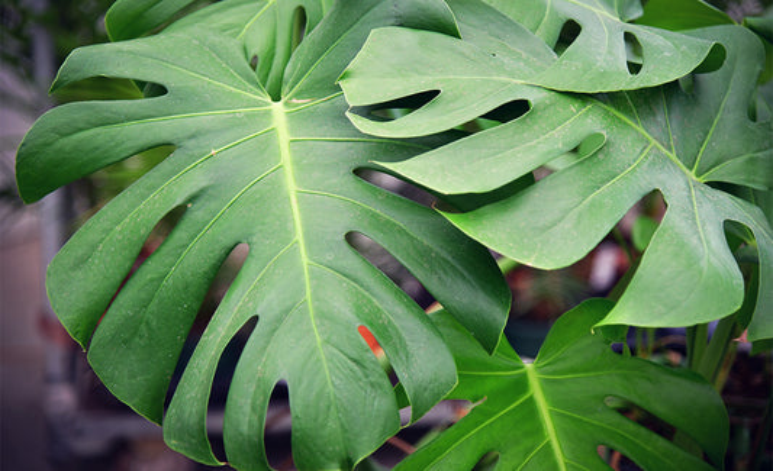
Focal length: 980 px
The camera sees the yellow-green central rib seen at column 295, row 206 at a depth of 83 cm.
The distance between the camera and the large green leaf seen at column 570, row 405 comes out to 90 cm.
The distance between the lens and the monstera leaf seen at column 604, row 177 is 79 cm.
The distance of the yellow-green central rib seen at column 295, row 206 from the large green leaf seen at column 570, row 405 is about 31 cm.
